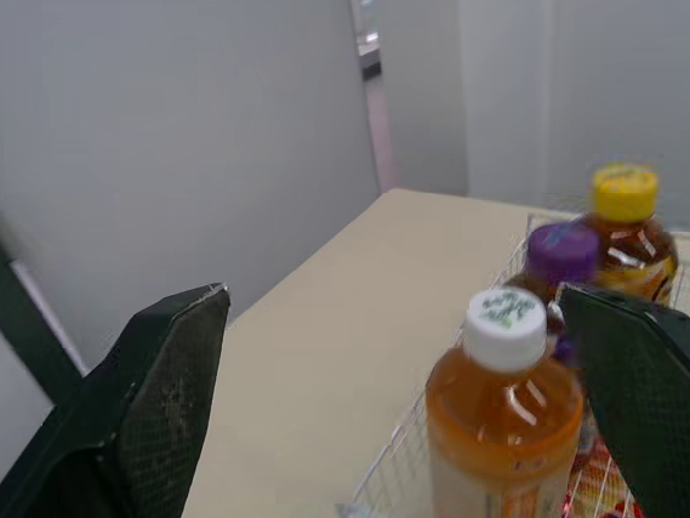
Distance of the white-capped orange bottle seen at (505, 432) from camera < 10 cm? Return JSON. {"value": false}
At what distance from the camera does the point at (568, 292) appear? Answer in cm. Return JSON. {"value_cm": 9.8}
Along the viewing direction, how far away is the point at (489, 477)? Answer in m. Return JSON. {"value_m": 0.188}
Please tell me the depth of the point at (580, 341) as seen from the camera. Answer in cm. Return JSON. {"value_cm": 9.3}
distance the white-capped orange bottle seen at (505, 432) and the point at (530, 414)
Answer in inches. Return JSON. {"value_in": 0.5}
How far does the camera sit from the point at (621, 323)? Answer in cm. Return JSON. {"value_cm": 7.9}
